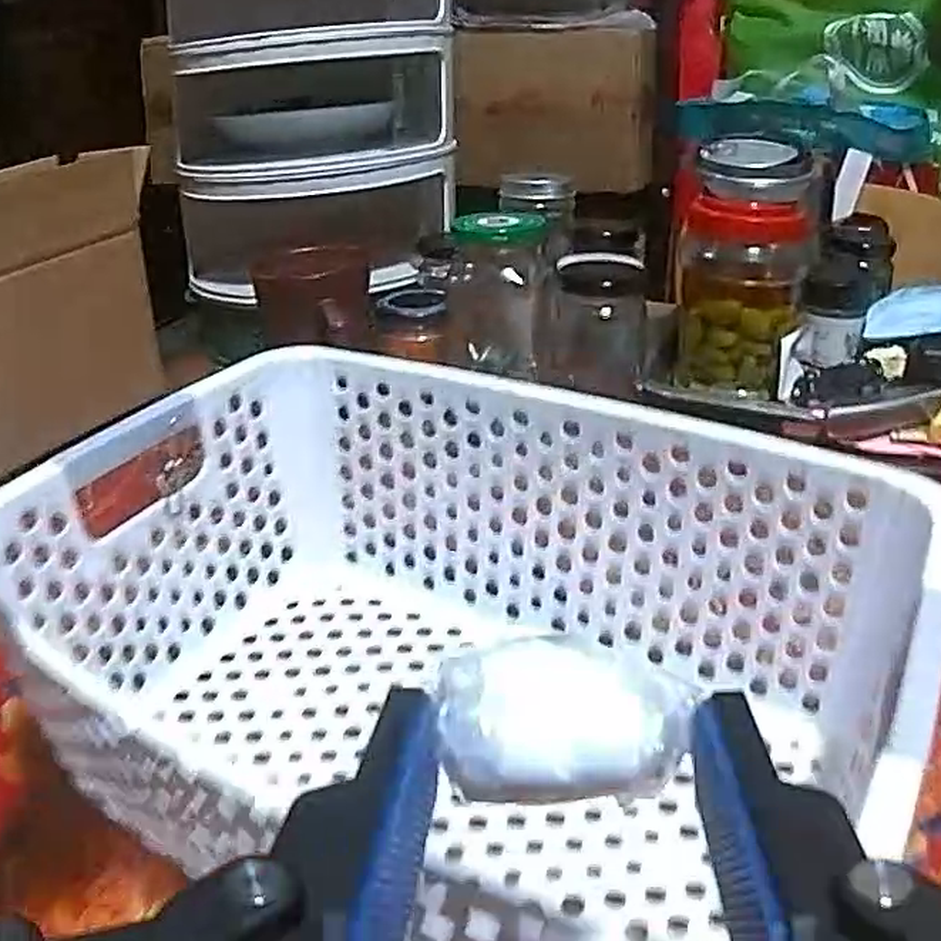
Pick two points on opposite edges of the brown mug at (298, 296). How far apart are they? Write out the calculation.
Physical size ≈ 7.9 cm
Edge pixels: (256, 296), (368, 296)
Size in the image = 368 - 256 = 112 px
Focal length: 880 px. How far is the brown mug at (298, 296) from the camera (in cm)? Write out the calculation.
Depth = focal length × physical size / size in the image = 880 × 7.9 / 112 = 62.1 cm
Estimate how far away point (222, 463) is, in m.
0.38
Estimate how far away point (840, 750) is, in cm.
33.2
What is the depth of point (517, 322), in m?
0.56
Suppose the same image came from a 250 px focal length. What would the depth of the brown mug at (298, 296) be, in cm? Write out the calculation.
Depth = focal length × physical size / size in the image = 250 × 7.9 / 112 = 17.6 cm
